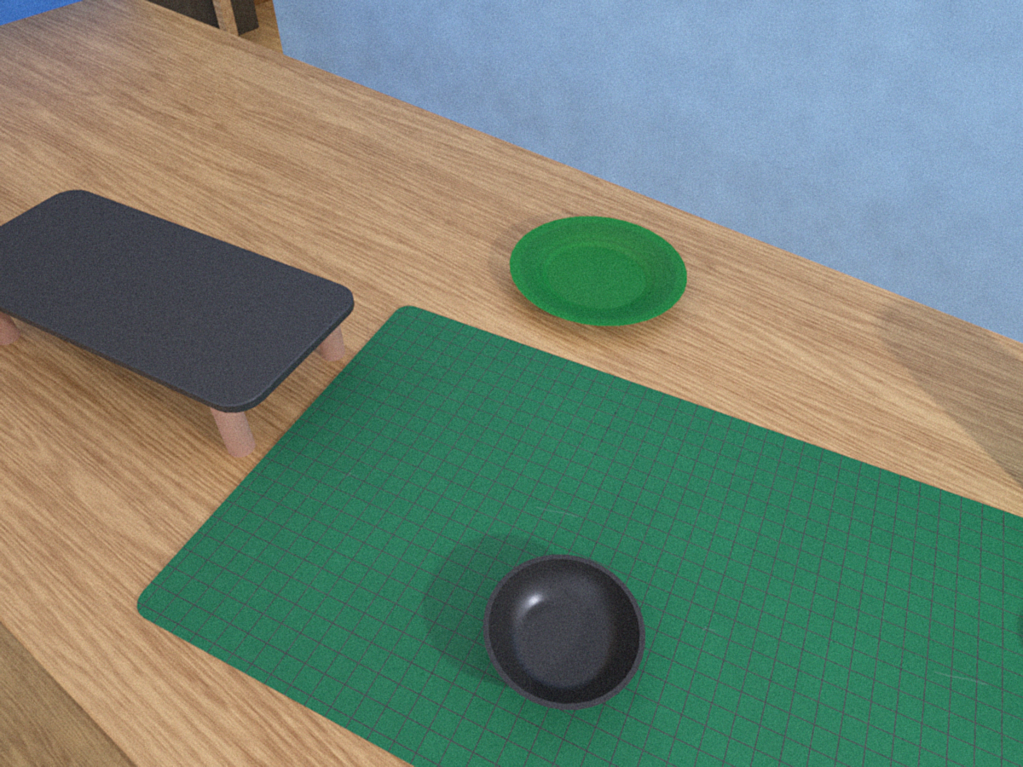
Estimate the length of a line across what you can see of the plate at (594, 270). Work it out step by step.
Physical span ≈ 15.1 cm
Edges: (510, 260), (686, 282)
Span in the image = √((686 - 510)² + (282 - 260)²) = 177 px
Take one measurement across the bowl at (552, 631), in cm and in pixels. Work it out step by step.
Physical span ≈ 8.6 cm
Edges: (483, 631), (644, 631)
Span in the image = 644 - 483 = 161 px
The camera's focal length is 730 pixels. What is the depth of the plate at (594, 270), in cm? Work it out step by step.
Distance = focal length · physical span / span in the image = 730 · 15.1 / 177 = 62.3 cm
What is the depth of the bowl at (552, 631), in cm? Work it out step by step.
Distance = focal length · physical span / span in the image = 730 · 8.6 / 161 = 39.0 cm
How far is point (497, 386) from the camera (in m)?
0.544
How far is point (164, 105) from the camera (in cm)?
83.3
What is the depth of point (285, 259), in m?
0.645
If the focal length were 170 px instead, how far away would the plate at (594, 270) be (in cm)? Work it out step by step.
Distance = focal length · physical span / span in the image = 170 · 15.1 / 177 = 14.5 cm
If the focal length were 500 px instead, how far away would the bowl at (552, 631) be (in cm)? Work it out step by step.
Distance = focal length · physical span / span in the image = 500 · 8.6 / 161 = 26.7 cm
